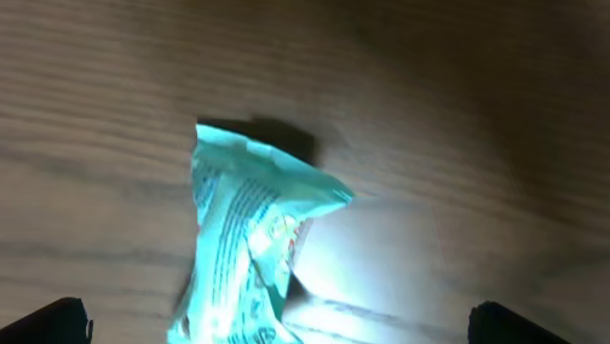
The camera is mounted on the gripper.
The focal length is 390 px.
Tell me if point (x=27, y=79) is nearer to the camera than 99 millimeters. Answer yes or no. no
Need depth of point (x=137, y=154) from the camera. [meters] I'd say 0.206 meters.
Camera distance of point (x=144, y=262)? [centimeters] Approximately 21.8 centimeters.
